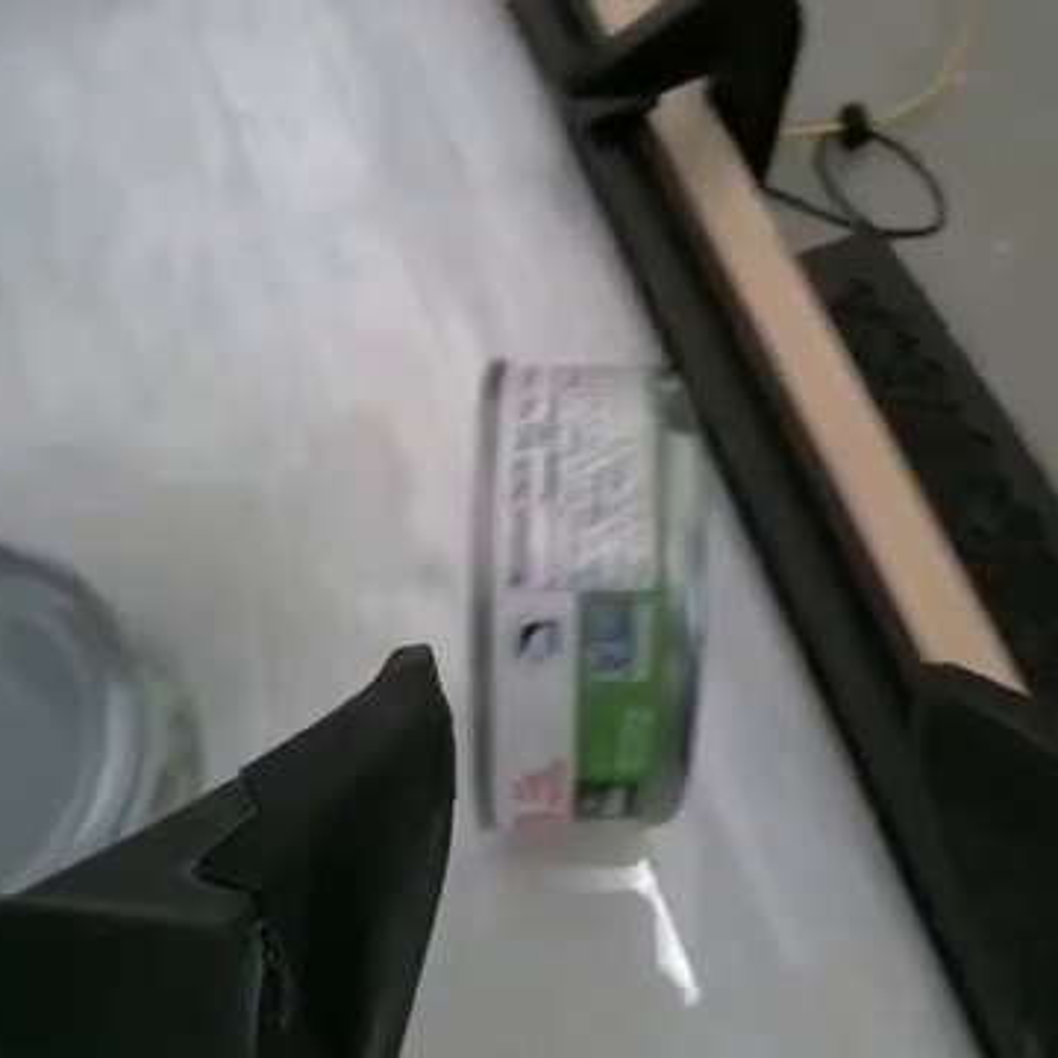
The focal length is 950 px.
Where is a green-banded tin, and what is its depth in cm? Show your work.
Location: (595, 489)
Endpoints: (582, 817), (593, 368)
Size in pixels = √((593 - 582)² + (817 - 368)²) = 449 px
Real size ≈ 6.5 cm
Depth = focal length · real size / size in pixels = 950 · 6.5 / 449 = 13.8 cm
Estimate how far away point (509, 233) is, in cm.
25.2
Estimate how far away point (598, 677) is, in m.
0.13
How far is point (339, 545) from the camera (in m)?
0.22
